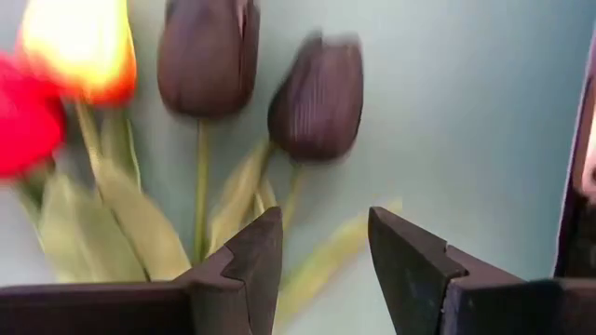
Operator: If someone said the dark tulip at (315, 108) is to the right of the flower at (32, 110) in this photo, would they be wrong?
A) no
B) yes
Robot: A
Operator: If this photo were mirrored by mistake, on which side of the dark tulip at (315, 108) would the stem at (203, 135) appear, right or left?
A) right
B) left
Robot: A
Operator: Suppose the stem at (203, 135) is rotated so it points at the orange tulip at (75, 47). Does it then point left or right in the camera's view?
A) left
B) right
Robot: A
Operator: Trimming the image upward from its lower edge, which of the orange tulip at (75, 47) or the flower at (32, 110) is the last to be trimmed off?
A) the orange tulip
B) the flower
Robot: A
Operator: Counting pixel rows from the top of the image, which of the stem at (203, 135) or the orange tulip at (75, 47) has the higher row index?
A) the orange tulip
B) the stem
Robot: B
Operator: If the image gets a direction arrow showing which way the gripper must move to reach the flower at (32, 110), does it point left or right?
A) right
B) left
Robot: B
